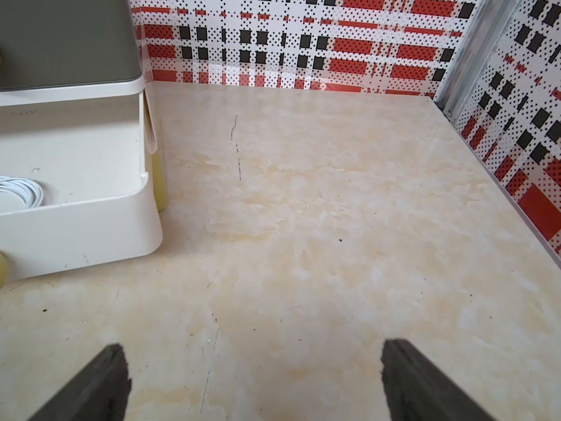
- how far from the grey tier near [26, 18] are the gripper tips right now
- About 24.1 centimeters
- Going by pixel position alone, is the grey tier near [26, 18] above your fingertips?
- Yes
